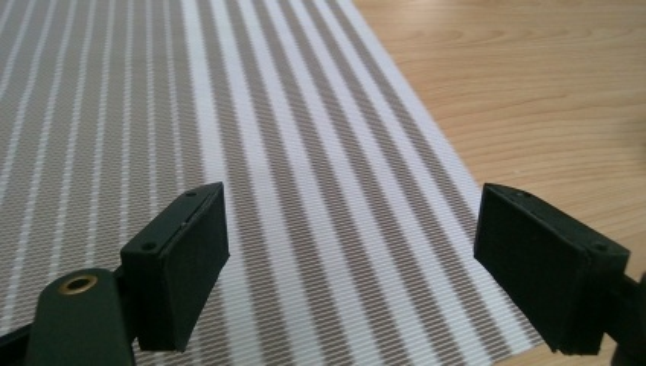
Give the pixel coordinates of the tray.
No tray visible
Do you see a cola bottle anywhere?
No
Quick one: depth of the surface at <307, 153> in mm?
191 mm
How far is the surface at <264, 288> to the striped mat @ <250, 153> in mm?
77 mm
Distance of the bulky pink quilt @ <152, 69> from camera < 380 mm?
Not in this picture
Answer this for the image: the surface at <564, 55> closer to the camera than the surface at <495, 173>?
No
